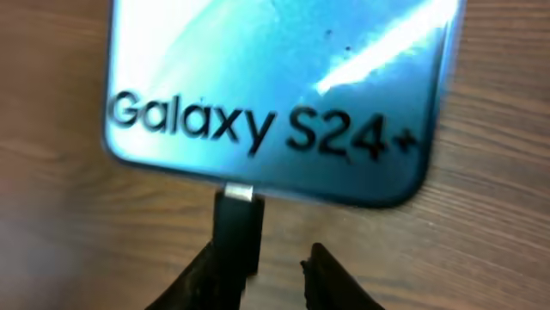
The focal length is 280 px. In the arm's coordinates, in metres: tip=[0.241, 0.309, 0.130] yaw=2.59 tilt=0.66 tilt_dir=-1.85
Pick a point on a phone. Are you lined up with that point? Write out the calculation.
Phone: at (275, 78)
Going straight down, the gripper lands at: (307, 229)
Gap right in the image ~ 0.010 m (measured parallel to the ground, though from here the point appears left of the landing spot)
Gap up in the image ~ 0.040 m
Image right, in the arm's axes = (cos(yaw), sin(yaw)) = (cos(2.59), sin(2.59)) = (-0.852, 0.524)
Image up, in the arm's axes = (-sin(yaw), cos(yaw)) = (-0.524, -0.852)
Move = gap right * image right + gap up * image up = 0.010 * (-0.852, 0.524) + 0.040 * (-0.524, -0.852) = (-0.029, -0.029) m
Target = tip + move = (0.241, 0.309) + (-0.029, -0.029) = (0.212, 0.280) m
Distance to move = sqrt((-0.029)**2 + (-0.029)**2) = 0.041 m
Lined up (within 0.02 m)? 0.041 >= 0.02, so no
